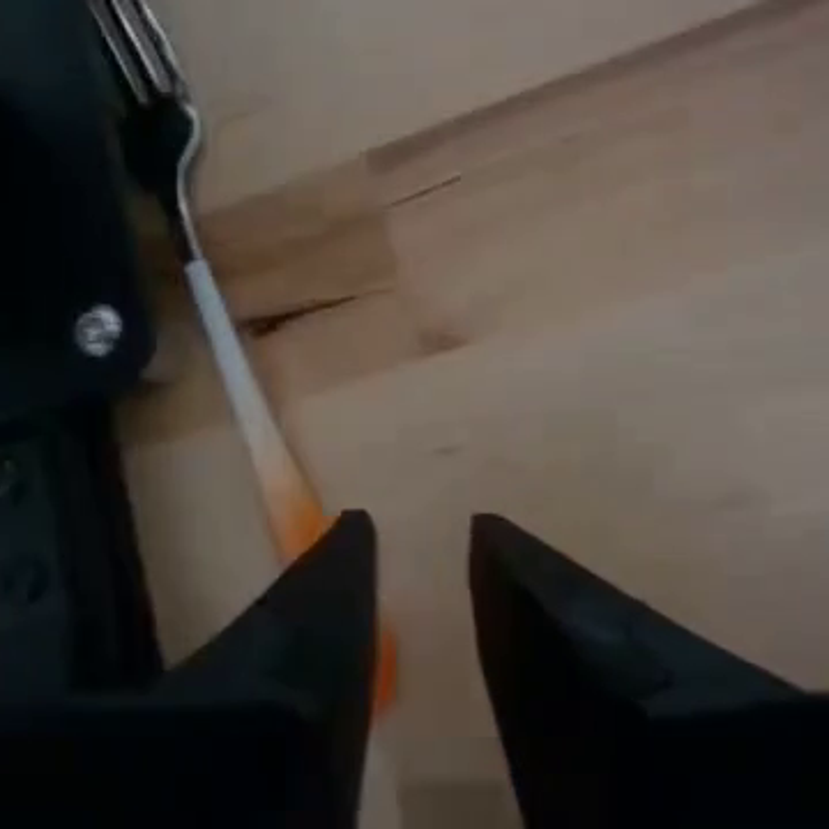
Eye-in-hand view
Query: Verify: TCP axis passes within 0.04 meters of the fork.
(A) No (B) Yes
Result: (A)
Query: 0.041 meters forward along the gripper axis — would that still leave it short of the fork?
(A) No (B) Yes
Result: (B)
